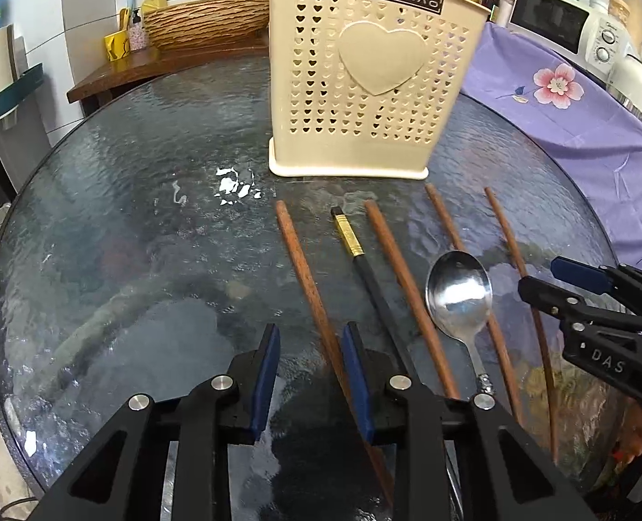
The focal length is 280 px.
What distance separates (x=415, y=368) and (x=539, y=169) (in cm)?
37.1

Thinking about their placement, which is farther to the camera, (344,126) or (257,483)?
(344,126)

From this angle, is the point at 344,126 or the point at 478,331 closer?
the point at 478,331

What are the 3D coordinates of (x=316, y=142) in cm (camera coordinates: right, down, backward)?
(-0.3, -8.4, -18.7)

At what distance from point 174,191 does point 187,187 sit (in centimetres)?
1.1

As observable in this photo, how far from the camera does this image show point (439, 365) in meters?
0.126

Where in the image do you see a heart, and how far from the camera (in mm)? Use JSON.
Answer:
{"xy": [373, 78], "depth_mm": 146}

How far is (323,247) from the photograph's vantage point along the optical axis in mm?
169

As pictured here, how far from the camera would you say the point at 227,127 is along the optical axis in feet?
0.828

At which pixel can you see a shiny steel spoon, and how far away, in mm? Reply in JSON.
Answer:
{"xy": [459, 295], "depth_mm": 133}

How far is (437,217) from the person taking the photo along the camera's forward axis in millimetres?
198

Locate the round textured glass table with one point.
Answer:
(130, 225)

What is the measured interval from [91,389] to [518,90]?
3.233 feet

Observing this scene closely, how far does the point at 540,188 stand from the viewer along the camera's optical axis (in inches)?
10.40

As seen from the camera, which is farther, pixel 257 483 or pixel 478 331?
pixel 478 331

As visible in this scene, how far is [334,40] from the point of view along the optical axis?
12.4cm

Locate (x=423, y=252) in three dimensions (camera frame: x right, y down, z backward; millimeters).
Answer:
(67, -5, -175)

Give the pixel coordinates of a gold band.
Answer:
(347, 234)

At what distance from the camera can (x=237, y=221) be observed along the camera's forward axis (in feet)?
0.574

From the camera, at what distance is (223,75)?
1.214 feet
